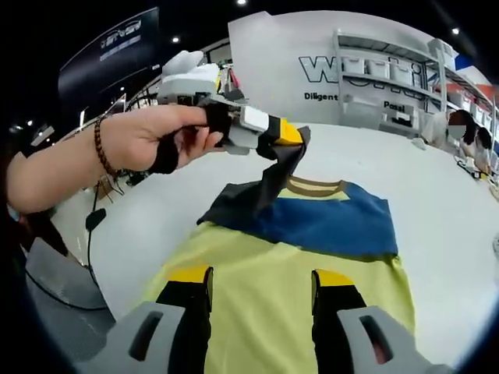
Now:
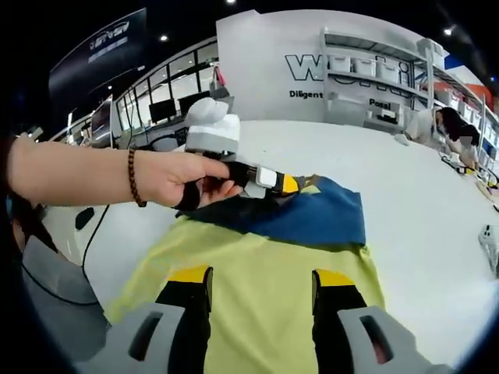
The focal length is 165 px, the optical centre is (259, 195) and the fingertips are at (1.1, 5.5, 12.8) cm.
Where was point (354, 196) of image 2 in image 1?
[382, 203]
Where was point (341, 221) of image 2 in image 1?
[373, 230]
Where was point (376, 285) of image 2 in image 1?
[407, 296]
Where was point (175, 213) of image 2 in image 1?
[196, 219]
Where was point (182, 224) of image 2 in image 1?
[206, 232]
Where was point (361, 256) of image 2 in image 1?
[393, 266]
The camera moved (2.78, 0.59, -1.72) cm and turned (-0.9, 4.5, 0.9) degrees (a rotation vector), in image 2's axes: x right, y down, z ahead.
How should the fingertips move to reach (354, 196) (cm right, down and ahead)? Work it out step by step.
In image 1: (382, 203)
Lens distortion: too large to triangulate
Depth by eye ≈ 28.9 cm
Right of the camera ≈ 18.9 cm
Down from the camera ≈ 0.3 cm
Offset = (right, down, depth) - fingertips = (18.9, 0.3, 28.9) - (1.1, 5.5, 12.8) = (17.8, -5.2, 16.1) cm
Is that point where the fingertips would close? no
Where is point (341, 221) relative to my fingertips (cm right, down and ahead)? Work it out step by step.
In image 1: (373, 230)
Lens distortion: too large to triangulate
Depth by eye ≈ 24.0 cm
Right of the camera ≈ 13.2 cm
Down from the camera ≈ 4.3 cm
Offset = (right, down, depth) - fingertips = (13.2, 4.3, 24.0) - (1.1, 5.5, 12.8) = (12.1, -1.2, 11.2) cm
Is that point where the fingertips would close? no
